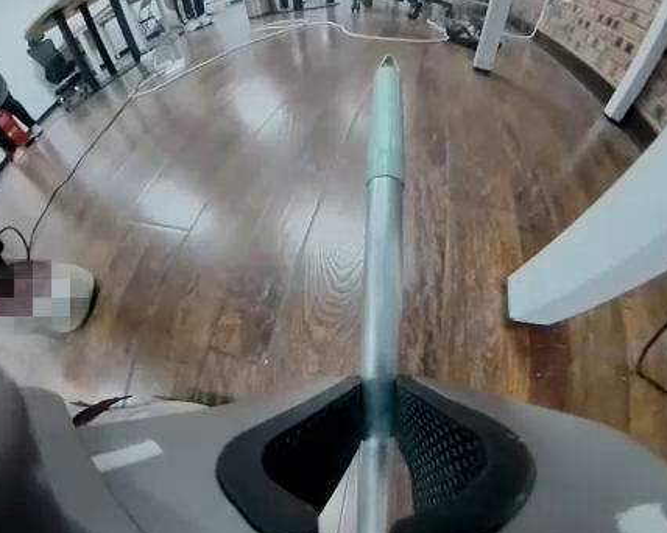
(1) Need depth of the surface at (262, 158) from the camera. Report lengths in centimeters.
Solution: 34.4 centimeters
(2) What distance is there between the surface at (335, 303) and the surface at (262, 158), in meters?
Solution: 0.259 meters
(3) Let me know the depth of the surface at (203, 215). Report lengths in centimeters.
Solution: 30.8 centimeters
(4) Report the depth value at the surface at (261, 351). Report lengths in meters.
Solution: 0.221 meters
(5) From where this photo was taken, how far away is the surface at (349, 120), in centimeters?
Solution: 36.6 centimeters
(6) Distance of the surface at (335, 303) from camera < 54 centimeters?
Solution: yes
